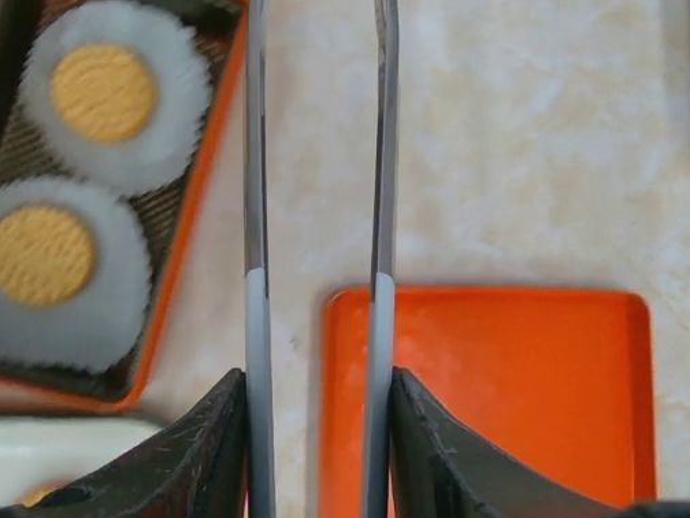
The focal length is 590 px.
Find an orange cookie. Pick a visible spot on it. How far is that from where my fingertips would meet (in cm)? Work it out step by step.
Where the fingertips would meet: at (322, 380), depth ≈ 14.9 cm
Orange cookie: at (101, 78), depth ≈ 28.7 cm
Ahead = object depth - fingertip depth = 28.7 - 14.9 = 13.8 cm
Right of the fingertips ≈ -11.2 cm
Down from the fingertips ≈ -12.8 cm
Total distance = √(ahead² + right² + down²) = √(13.8² + (-11.2)² + (-12.8)²) = 21.9 cm
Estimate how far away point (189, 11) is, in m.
0.287
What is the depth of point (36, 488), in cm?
28.7
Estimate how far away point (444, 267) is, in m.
0.343
